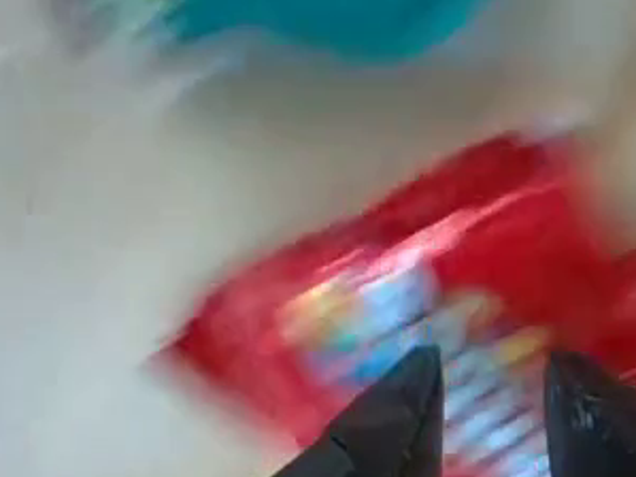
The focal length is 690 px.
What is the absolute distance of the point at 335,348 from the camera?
110 mm

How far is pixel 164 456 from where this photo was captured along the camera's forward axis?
0.13m

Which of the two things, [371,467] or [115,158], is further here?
[115,158]

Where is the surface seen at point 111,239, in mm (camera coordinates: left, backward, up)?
(31, -113, 0)

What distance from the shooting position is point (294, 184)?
0.11 metres

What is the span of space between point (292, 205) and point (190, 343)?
3.0 centimetres

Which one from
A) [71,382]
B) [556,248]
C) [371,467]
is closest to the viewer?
[371,467]

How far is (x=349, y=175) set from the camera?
0.353ft

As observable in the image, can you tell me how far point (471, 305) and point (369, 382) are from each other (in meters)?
0.02

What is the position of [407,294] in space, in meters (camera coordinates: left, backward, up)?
(-0.014, -0.105, -0.009)

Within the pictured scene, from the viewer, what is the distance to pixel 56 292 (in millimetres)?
117

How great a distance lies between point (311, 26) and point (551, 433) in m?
0.07

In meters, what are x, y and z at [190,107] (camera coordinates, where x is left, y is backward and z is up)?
(0.018, -0.104, 0.019)

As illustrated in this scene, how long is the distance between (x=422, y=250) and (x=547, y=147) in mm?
25

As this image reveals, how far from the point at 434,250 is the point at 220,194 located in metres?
0.03

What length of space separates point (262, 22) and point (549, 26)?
0.134ft

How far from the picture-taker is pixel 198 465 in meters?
0.13

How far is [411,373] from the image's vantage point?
91 millimetres

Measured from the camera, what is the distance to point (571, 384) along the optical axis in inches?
3.31

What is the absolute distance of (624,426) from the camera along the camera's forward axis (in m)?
0.07

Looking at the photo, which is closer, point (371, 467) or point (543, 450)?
point (371, 467)

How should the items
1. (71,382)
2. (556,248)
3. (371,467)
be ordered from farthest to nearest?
(71,382)
(556,248)
(371,467)

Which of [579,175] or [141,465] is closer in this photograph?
[579,175]
